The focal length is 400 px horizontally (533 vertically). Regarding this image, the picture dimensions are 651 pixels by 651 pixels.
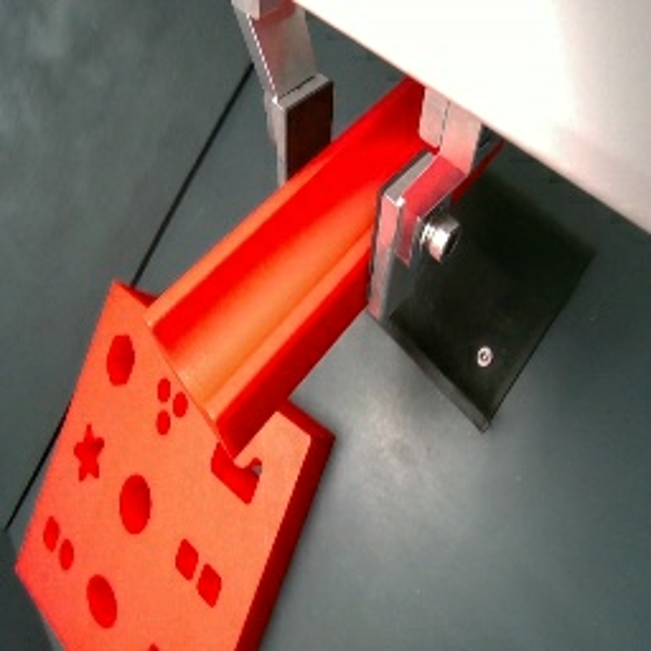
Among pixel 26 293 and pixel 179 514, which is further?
pixel 26 293

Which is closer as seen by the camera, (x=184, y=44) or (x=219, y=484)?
(x=219, y=484)

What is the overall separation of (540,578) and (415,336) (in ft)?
0.474

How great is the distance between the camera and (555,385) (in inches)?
10.55

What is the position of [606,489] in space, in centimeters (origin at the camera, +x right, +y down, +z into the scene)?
(18.3, 7.7, 25.0)

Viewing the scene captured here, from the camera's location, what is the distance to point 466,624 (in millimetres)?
271

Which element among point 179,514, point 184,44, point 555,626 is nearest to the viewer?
point 555,626

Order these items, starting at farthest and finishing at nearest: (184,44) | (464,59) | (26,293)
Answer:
(26,293) > (184,44) > (464,59)

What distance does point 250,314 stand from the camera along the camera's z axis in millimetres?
123

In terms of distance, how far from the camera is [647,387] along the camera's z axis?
0.817 feet

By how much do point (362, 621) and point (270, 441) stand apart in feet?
0.409

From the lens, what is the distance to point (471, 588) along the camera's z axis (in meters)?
0.273

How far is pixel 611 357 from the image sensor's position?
25.8cm

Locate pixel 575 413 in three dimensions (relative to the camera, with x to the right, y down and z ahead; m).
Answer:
(0.171, 0.042, 0.262)

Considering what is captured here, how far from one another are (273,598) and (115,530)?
0.141 m

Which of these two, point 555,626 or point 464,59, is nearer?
point 464,59

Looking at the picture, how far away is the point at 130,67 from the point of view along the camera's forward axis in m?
0.367

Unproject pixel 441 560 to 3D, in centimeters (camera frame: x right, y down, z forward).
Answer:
(8.8, 12.4, 28.2)

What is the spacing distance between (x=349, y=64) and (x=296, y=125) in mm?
250

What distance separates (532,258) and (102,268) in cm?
39.5

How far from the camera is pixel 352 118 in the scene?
352mm

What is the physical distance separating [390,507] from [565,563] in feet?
0.378

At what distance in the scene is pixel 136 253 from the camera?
1.363 ft
